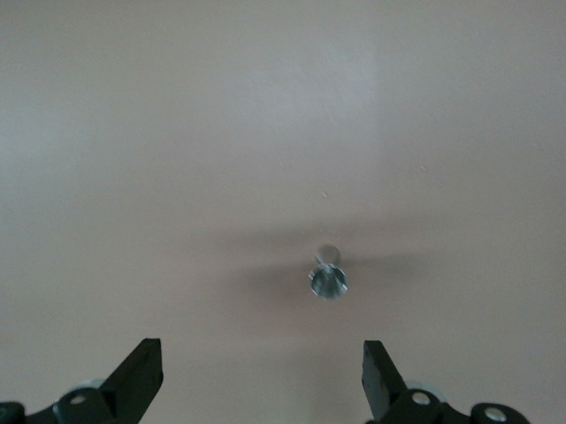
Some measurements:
Q1. Depth reading at the spot at (473, 156)? Report lengths in inches.
A1. It's roughly 19.8 inches from the lens.

Q2. Estimate the distance between the camera and the spot at (61, 374). Report lengths in inches.
A2. That's 25.6 inches.

Q3. How far away from the viewer does the spot at (256, 127) sit? Report lengths in inches.
A3. 20.4 inches.

